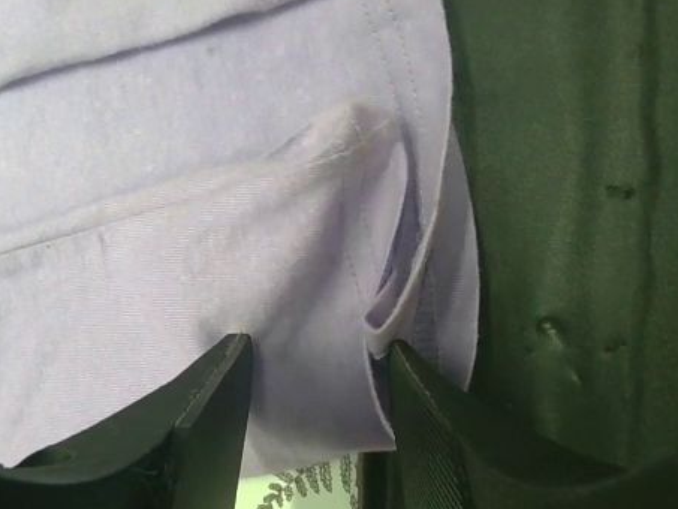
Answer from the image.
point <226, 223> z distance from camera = 0.16 m
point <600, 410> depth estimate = 0.14 m
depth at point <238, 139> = 0.17 m
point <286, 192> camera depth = 0.16 m
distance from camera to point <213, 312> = 0.17 m
